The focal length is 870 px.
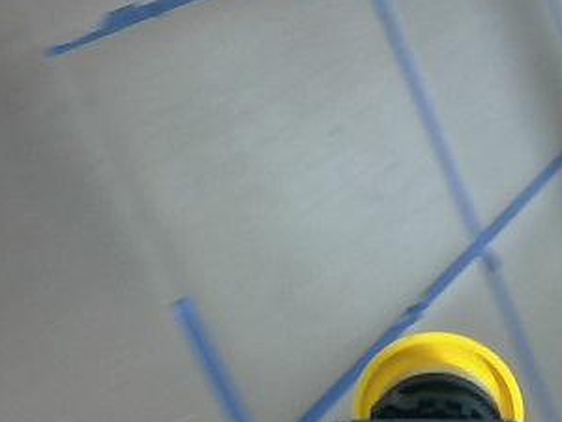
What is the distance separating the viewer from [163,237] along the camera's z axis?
17.55 inches

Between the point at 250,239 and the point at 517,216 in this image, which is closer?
the point at 250,239

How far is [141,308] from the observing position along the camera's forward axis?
1.414 ft

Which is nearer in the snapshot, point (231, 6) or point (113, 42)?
point (113, 42)

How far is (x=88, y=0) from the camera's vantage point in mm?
438

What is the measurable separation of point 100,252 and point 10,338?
2.30 inches

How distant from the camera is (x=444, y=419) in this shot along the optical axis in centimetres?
17.2

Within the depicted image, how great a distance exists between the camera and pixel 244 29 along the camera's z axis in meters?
0.505

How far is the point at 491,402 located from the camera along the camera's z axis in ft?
0.587

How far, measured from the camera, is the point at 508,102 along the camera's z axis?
687 millimetres

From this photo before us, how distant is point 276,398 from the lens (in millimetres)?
478

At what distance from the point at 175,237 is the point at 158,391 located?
77 mm

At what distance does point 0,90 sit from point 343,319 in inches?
9.27

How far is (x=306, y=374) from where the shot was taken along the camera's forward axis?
19.52 inches

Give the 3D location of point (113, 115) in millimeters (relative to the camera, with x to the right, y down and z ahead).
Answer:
(-82, -47, 438)

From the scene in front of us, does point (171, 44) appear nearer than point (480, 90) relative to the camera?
Yes

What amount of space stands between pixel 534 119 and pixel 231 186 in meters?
0.341

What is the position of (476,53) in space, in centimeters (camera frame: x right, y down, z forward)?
(15.3, -12.3, 66.8)

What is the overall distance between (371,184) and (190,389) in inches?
7.43

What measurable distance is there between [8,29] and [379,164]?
0.253 metres

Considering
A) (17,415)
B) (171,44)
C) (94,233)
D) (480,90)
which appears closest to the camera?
(17,415)

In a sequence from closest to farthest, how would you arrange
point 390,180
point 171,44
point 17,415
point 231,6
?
point 17,415 < point 171,44 < point 231,6 < point 390,180

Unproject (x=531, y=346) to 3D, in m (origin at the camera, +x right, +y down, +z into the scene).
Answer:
(0.191, 0.104, 0.654)
